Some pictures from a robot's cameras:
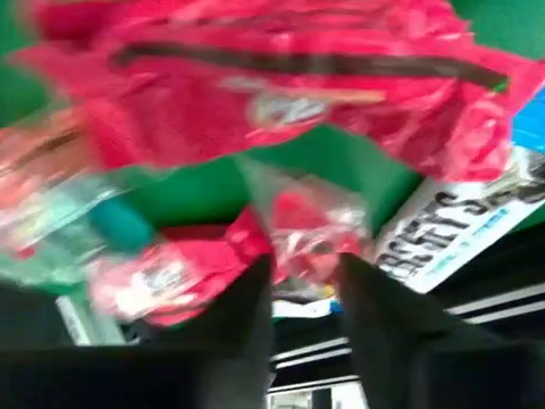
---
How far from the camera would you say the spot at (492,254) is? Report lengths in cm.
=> 12.2
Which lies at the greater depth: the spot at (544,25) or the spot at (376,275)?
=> spot at (376,275)
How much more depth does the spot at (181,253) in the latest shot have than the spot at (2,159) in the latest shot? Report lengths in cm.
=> 3.4
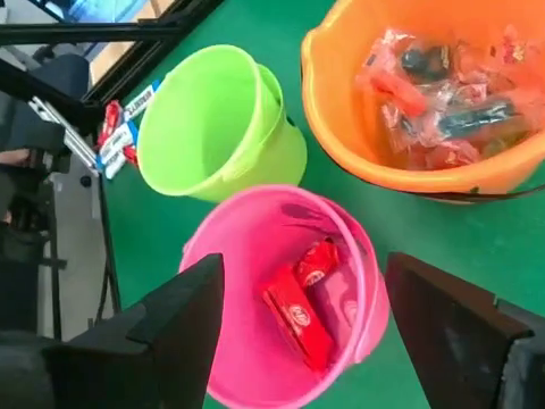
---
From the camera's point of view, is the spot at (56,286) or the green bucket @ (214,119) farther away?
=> spot at (56,286)
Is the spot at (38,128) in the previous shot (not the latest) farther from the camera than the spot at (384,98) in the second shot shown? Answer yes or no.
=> No
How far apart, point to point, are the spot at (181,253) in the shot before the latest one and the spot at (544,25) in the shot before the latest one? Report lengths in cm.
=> 11.0
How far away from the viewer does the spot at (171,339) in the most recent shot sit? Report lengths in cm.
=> 6.6
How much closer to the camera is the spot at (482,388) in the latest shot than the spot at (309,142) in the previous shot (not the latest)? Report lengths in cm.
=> 2.8
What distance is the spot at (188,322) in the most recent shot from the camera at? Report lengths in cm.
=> 7.4
